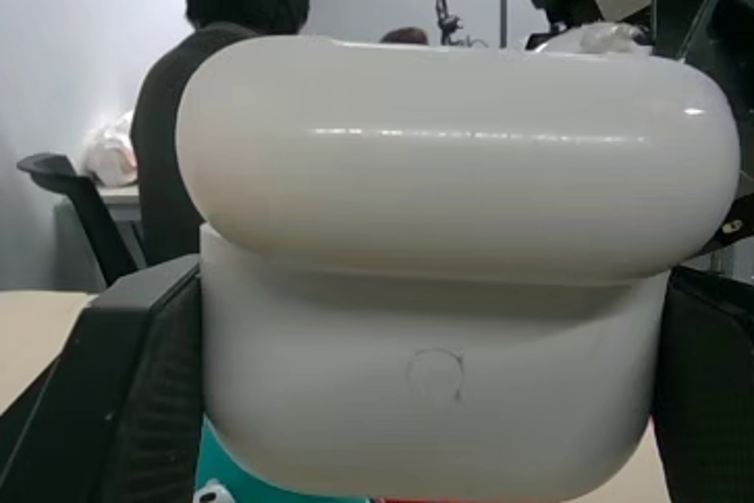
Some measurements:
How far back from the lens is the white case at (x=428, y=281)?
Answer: ~3.3 inches
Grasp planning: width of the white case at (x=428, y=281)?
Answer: ~2.0 inches
